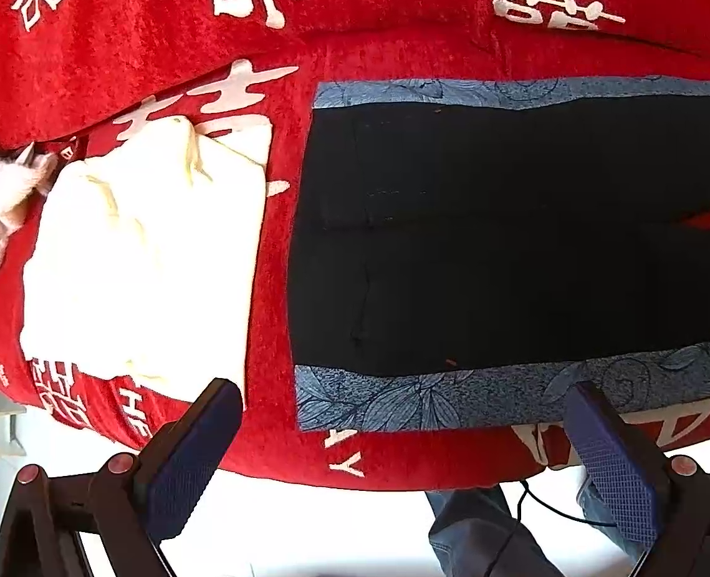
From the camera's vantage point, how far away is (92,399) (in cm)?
41.6

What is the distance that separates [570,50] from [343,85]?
11.37 inches

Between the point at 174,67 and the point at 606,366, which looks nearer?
the point at 606,366

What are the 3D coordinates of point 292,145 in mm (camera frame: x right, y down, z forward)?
(-71, -154, 399)

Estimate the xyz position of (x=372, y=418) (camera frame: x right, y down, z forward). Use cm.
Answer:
(1.2, 10.3, 29.7)

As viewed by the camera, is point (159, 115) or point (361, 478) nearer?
point (361, 478)

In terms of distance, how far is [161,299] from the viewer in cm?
38.9

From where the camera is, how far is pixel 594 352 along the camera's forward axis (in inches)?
10.73

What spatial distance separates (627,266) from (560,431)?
16.0cm

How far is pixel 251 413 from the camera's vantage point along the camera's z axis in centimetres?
34.9

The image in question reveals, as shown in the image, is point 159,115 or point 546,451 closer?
point 546,451

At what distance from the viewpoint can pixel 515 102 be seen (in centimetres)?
35.4

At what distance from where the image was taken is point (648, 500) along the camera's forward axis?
5.5 cm

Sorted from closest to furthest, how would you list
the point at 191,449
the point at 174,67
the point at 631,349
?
the point at 191,449 → the point at 631,349 → the point at 174,67

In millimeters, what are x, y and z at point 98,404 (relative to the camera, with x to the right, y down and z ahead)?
(-342, 155, 413)

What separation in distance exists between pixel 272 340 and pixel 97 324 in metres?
0.27

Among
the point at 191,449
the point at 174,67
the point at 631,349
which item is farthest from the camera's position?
the point at 174,67

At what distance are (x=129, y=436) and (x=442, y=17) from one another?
2.105ft

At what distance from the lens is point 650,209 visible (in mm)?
281

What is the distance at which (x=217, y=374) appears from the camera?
35.5 cm

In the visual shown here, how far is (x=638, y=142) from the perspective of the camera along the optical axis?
29.5cm

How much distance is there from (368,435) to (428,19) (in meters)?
0.46

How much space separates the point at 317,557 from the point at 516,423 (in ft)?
2.40
